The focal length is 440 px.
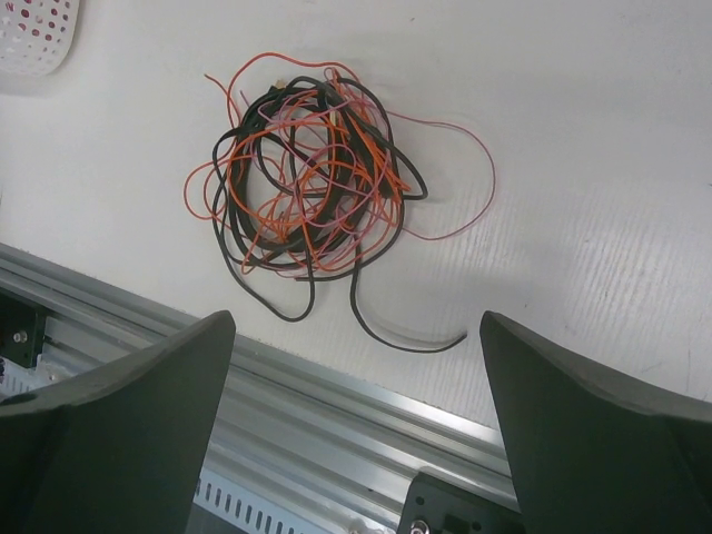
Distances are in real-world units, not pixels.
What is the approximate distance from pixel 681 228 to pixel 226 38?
1.165ft

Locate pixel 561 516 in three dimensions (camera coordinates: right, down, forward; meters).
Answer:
(0.043, 0.052, 0.091)

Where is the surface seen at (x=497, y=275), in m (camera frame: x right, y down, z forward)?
(0.093, 0.002, 0.287)

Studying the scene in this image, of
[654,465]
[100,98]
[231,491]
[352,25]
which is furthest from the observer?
[100,98]

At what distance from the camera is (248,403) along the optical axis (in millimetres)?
369

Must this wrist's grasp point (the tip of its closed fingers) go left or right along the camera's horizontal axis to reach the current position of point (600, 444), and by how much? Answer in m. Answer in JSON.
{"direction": "right", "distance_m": 0.044}

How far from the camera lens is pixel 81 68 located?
41.7cm

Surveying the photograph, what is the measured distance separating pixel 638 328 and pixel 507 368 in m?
0.186

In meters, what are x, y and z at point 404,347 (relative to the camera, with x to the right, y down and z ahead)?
(0.033, 0.053, 0.306)

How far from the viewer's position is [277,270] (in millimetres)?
333

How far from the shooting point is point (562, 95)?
266mm

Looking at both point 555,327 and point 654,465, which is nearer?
point 654,465

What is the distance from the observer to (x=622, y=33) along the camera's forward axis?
0.832ft

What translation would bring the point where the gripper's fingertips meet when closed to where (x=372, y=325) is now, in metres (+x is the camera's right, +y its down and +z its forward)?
(0.012, 0.021, 0.173)

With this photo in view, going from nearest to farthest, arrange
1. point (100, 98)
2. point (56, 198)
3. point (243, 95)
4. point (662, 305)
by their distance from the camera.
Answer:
point (662, 305)
point (243, 95)
point (100, 98)
point (56, 198)

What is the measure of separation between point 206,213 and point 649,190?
0.324 metres

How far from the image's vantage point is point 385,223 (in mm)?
313

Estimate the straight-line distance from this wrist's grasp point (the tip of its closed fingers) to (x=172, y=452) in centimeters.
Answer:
6.8

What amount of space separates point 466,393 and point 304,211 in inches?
6.65

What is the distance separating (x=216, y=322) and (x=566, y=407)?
3.86 inches

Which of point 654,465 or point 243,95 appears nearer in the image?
point 654,465

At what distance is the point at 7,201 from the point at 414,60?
463 millimetres

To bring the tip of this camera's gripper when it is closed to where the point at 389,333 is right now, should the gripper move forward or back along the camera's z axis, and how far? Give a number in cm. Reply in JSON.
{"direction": "forward", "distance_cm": 16.8}

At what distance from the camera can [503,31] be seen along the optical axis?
0.908 ft

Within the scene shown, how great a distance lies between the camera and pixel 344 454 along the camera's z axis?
338 millimetres

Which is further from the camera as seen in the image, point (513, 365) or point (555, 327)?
point (555, 327)

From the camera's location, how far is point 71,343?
1.466 ft
